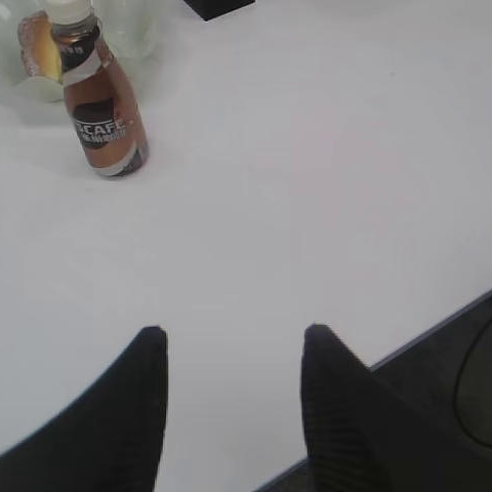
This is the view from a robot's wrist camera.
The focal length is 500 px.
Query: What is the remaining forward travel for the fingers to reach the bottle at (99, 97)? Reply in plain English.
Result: The fingertips would draw level with the bottle at (99, 97) after a forward move of 0.308 meters.
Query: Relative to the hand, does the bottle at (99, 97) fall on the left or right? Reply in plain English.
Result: The bottle at (99, 97) lies to the gripper's left.
